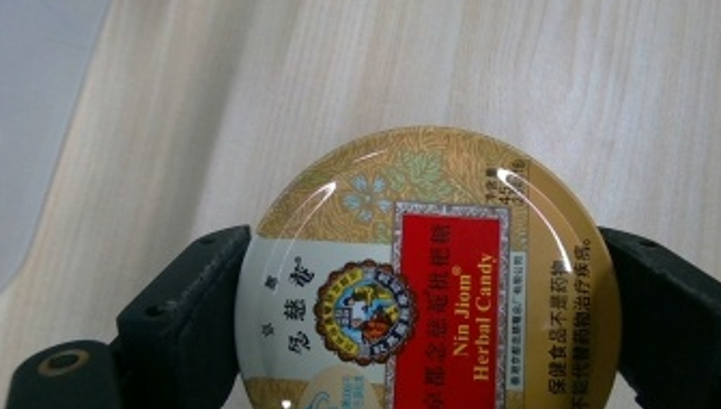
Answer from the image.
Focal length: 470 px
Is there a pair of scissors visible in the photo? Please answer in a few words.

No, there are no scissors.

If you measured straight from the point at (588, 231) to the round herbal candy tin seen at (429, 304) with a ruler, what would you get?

1.2 inches.

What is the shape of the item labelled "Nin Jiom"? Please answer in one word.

Round

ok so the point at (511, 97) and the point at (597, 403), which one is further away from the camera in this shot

The point at (511, 97).

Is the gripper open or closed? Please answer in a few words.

Open, around a tin

